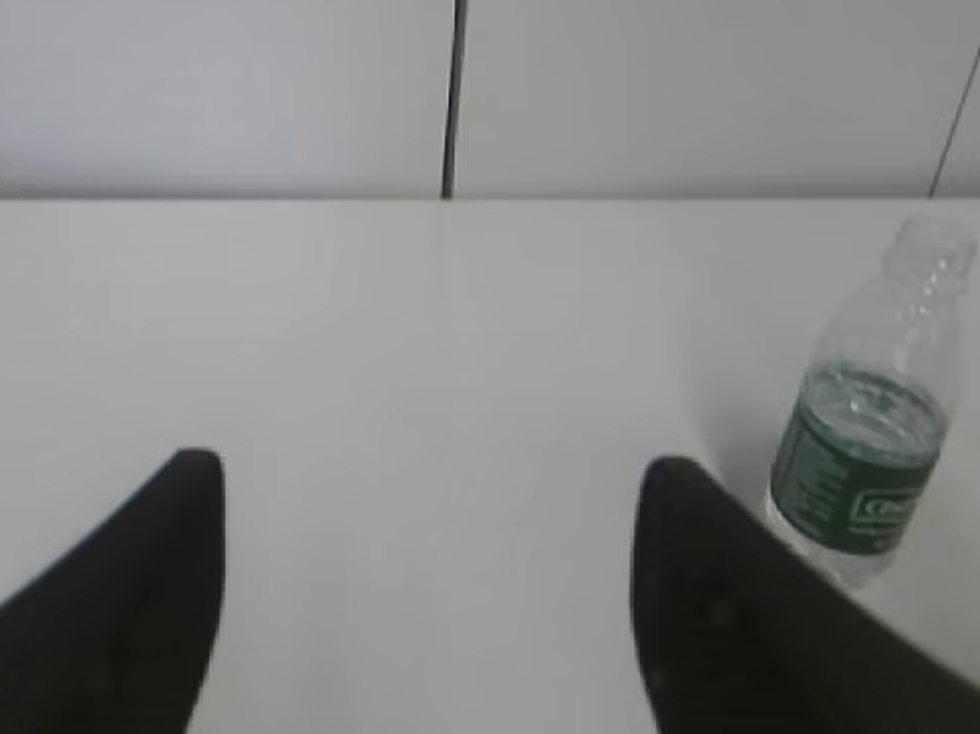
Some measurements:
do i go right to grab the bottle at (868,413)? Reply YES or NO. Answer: YES
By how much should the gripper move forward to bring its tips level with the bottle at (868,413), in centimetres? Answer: About 26.0 cm
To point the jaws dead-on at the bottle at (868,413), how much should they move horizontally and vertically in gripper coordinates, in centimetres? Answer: Right by 18.1 cm, then down by 14.5 cm
